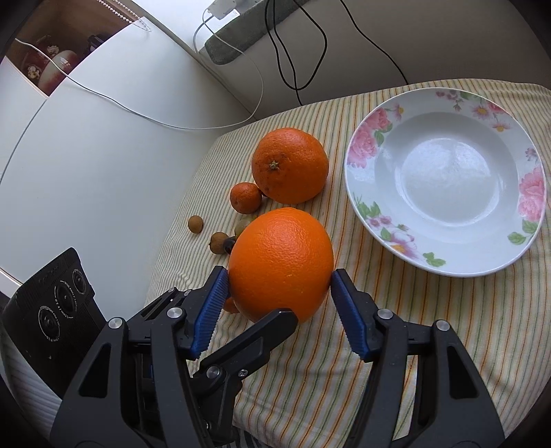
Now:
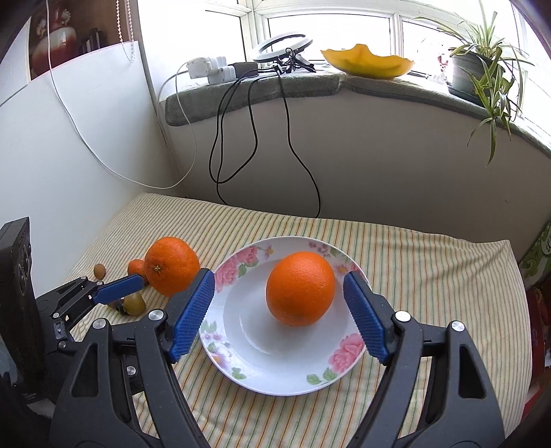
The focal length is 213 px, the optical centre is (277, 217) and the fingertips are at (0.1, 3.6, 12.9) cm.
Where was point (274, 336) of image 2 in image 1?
[447, 203]
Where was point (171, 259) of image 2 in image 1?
[289, 146]
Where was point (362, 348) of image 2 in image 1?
[543, 185]
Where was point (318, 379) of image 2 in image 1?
[522, 237]
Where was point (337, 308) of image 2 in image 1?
[494, 152]
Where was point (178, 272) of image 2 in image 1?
[303, 158]
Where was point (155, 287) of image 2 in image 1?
[274, 196]
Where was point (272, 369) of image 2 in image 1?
[466, 242]
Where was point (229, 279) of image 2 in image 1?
[369, 151]
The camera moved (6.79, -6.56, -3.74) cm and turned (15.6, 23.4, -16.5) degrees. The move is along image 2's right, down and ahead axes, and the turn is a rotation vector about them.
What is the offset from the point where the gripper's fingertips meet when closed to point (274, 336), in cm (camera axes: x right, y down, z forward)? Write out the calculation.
Match in image 1: (447, 203)
Lens distortion: too large to triangulate
Depth ≈ 19.6 cm
Right of the camera ≈ -0.3 cm
Down from the camera ≈ 12.3 cm
From the fingertips = (right, down, depth) - fingertips = (-0.3, 12.3, 19.6) - (0.1, 3.6, 12.9) = (-0.4, 8.7, 6.7) cm
Would closing now pinch that exact spot? no
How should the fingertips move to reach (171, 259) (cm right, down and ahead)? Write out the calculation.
Match in image 1: (289, 146)
Lens distortion: too large to triangulate
Depth ≈ 21.5 cm
Right of the camera ≈ -11.9 cm
Down from the camera ≈ 4.7 cm
From the fingertips = (right, down, depth) - fingertips = (-11.9, 4.7, 21.5) - (0.1, 3.6, 12.9) = (-12.0, 1.1, 8.6) cm
Would closing now pinch that exact spot? no
